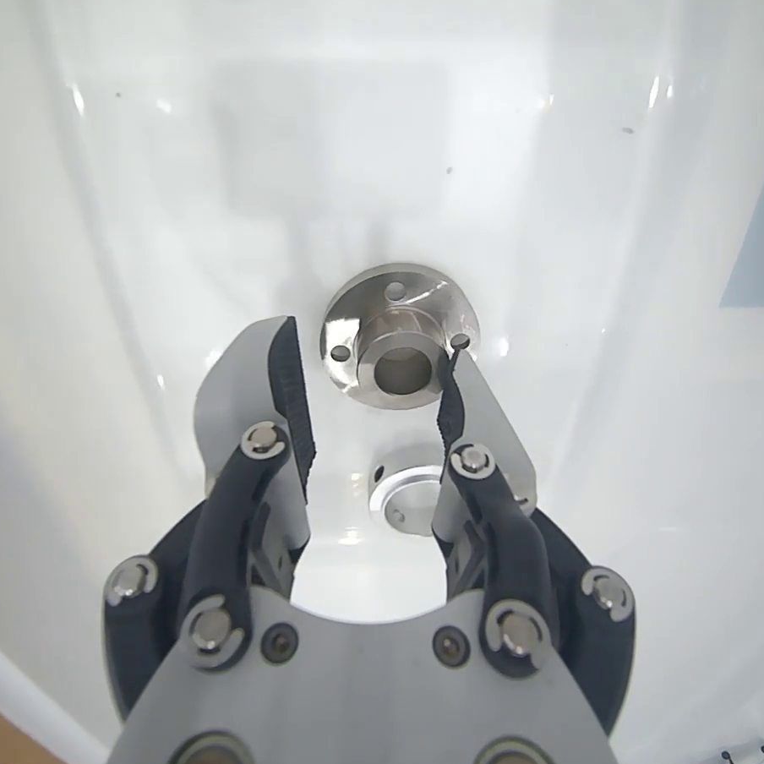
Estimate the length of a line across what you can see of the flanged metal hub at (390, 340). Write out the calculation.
Physical span ≈ 5.3 cm
Endpoints: (351, 395), (440, 272)
Apparent span = √((440 - 351)² + (395 - 272)²) = 152 px
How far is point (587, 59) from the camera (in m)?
0.107
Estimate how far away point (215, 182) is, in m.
0.121
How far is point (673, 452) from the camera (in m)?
0.183
